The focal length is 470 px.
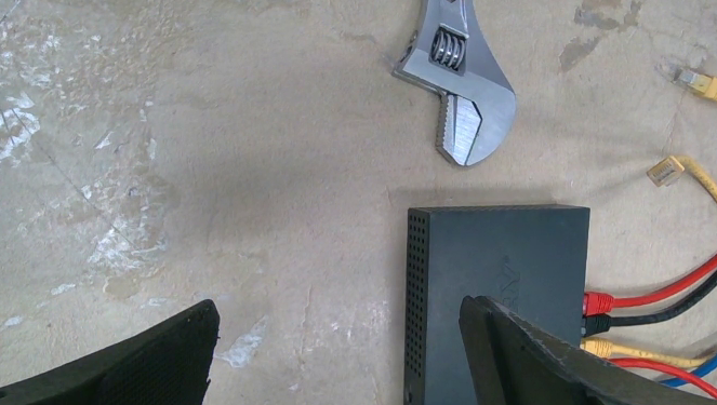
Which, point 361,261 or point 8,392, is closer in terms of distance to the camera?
point 8,392

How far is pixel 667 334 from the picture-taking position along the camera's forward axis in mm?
315

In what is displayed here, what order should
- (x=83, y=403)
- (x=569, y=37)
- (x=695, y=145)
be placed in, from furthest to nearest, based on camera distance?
(x=695, y=145)
(x=569, y=37)
(x=83, y=403)

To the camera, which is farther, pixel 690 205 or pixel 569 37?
pixel 690 205

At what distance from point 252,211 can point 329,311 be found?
0.213ft

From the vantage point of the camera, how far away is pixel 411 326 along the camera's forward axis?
244 mm

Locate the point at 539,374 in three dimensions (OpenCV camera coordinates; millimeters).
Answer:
(36, 34, 89)

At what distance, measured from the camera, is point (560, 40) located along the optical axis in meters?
0.268

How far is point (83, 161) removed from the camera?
200 millimetres

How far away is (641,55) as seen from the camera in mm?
287

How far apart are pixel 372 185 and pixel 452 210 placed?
0.141ft

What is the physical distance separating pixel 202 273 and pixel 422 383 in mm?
122

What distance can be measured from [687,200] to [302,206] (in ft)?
0.871

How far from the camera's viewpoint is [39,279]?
198mm

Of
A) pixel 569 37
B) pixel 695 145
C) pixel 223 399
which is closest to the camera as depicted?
pixel 223 399

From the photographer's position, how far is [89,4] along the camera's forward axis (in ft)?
0.646

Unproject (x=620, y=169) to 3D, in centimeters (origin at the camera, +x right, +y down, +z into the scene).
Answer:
(16.6, -2.1, 28.9)

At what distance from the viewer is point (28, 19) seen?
0.626 feet

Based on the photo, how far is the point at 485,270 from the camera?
0.775ft

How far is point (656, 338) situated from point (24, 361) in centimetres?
37.2

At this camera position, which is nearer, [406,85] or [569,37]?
[406,85]

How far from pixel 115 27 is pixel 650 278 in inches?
13.45

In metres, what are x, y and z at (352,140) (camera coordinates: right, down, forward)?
(-0.003, -0.030, 0.235)
